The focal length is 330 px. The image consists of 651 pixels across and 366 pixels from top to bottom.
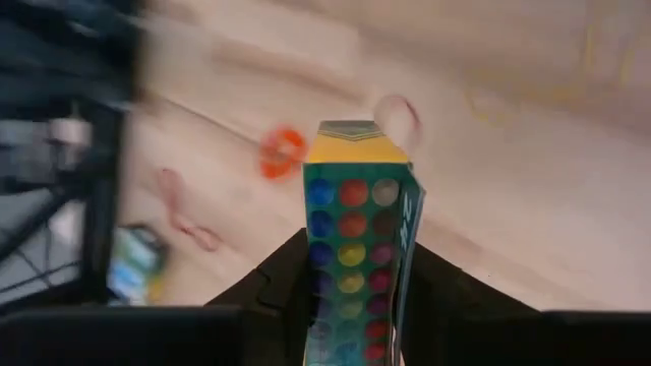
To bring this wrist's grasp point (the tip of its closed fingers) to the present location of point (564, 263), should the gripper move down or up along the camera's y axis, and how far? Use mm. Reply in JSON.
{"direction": "down", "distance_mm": 38}

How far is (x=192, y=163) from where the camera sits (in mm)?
411

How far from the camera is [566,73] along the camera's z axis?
22.0 cm

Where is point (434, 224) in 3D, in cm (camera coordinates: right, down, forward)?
(9.5, 3.3, 27.8)

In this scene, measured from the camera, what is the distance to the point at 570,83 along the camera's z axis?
0.720ft

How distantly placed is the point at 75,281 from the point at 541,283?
2.096 feet

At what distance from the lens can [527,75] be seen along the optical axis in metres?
0.231

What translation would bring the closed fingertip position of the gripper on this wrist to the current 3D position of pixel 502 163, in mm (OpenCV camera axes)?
(125, -35, 137)

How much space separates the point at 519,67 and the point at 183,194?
1.269 ft

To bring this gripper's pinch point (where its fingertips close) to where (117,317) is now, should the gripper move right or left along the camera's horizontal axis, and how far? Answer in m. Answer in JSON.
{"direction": "left", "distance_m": 0.033}

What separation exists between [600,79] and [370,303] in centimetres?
23.0

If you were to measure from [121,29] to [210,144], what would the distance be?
193mm

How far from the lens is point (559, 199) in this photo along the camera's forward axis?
0.232m

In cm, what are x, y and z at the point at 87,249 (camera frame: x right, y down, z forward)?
(-38.6, 10.5, 53.7)

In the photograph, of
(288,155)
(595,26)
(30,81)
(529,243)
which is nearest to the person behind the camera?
(595,26)

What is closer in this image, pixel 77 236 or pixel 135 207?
pixel 135 207

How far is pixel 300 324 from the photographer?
7.9 cm

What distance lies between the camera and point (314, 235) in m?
0.086

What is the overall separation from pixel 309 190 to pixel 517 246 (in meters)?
0.229

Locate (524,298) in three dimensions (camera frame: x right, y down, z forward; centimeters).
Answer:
(15.6, 8.7, 25.2)

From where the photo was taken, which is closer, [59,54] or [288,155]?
[288,155]

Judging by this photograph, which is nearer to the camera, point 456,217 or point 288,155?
point 456,217

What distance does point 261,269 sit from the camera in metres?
0.073

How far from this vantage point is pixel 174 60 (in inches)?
15.73

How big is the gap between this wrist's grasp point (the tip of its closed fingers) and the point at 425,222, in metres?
0.189

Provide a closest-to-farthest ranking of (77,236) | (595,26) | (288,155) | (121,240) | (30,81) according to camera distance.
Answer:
(595,26)
(288,155)
(30,81)
(121,240)
(77,236)

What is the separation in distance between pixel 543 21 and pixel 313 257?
24.2 cm
